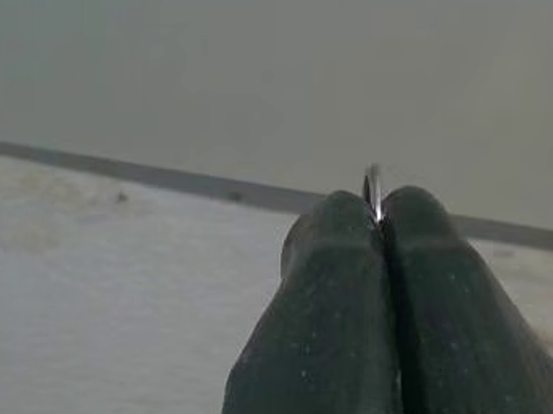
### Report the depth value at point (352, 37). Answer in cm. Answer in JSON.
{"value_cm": 24.2}

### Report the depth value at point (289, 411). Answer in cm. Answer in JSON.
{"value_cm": 5.9}

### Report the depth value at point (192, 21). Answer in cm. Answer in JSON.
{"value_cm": 25.6}

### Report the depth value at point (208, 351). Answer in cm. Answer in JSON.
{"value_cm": 31.4}

